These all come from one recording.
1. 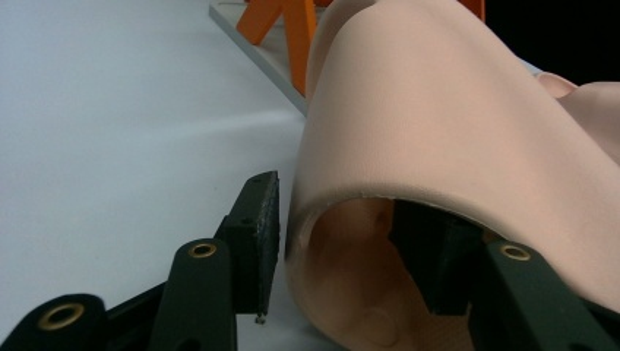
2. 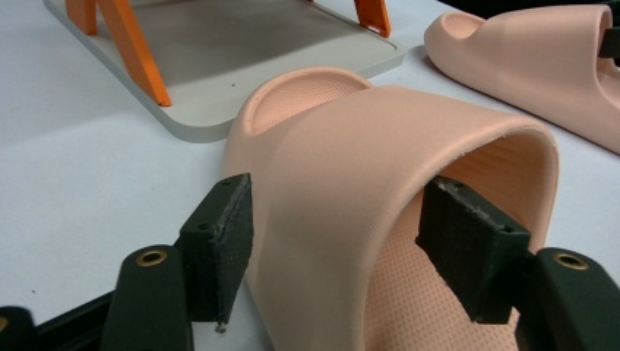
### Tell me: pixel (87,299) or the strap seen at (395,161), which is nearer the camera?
the strap seen at (395,161)

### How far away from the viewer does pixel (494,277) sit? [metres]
0.068m

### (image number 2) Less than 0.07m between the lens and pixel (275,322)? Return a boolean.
false

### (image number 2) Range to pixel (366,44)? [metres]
0.305m

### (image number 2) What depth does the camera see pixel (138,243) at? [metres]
0.134m

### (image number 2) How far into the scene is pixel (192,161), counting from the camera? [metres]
0.174m

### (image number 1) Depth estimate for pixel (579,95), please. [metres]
0.307m

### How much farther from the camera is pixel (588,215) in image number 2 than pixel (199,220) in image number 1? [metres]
0.037m

